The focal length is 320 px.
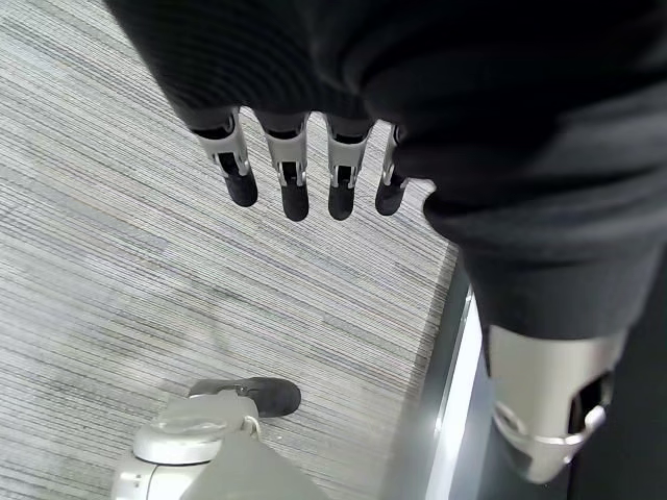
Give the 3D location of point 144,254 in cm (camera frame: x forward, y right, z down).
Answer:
(50.1, -30.0, -2.2)

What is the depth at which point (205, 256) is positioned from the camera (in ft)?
1.744

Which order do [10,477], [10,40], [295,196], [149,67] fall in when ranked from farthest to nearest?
[10,40]
[10,477]
[295,196]
[149,67]

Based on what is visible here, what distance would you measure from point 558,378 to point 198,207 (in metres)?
0.562

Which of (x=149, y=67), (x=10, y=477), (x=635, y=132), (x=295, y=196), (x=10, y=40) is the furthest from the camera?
(x=10, y=40)

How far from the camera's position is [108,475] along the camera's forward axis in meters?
0.451

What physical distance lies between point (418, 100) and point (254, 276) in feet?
1.731

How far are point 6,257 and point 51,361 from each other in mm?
154

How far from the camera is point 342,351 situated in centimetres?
59.3

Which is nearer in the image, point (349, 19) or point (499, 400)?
point (349, 19)

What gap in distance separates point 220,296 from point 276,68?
0.505 m

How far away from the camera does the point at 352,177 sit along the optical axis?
0.548 ft

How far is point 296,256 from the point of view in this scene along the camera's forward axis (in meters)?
0.584

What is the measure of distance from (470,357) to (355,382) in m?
0.204

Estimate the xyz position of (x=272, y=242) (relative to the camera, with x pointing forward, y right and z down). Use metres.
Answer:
(0.572, -0.120, -0.047)

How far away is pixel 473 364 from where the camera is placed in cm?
54.1

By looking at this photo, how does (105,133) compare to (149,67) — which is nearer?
(149,67)

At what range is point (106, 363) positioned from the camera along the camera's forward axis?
46.8 centimetres

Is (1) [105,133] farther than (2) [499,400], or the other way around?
(1) [105,133]

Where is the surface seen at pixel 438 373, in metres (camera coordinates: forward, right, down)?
(0.581, 0.173, 0.186)

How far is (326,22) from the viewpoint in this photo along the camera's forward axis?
0.052 metres

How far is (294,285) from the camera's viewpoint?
0.576m

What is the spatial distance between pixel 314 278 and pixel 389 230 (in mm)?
188
